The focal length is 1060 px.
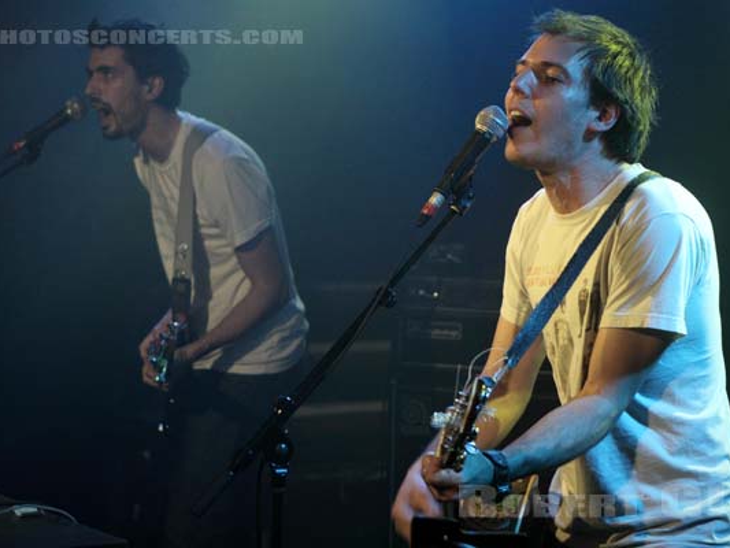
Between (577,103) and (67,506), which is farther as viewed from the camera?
(67,506)

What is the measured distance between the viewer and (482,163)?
5.10 m

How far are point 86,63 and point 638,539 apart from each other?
3601 mm

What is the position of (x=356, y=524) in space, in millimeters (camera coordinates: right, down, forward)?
(-38, 1155, 4910)

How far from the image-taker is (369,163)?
513cm

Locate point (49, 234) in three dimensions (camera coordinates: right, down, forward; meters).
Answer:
(-1.49, -0.19, 5.03)

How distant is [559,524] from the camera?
2512 mm

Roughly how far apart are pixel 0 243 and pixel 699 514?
3.70 m

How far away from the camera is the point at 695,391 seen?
2308 mm

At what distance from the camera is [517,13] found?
5011mm

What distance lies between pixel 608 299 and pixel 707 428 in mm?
351

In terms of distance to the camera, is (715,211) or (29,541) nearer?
(29,541)

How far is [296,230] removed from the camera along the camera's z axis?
16.5 ft

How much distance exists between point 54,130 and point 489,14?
6.95ft

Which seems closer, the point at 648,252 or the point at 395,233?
the point at 648,252

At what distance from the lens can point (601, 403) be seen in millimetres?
2164

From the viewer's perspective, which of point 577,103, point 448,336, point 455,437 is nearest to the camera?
point 455,437

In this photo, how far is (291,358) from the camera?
4780 mm

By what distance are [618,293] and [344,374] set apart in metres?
2.93

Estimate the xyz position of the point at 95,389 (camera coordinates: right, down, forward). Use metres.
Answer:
(-1.27, 0.54, 4.98)

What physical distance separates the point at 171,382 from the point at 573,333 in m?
2.68

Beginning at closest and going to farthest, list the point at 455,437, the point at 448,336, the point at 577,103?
1. the point at 455,437
2. the point at 577,103
3. the point at 448,336

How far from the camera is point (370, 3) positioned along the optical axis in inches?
201
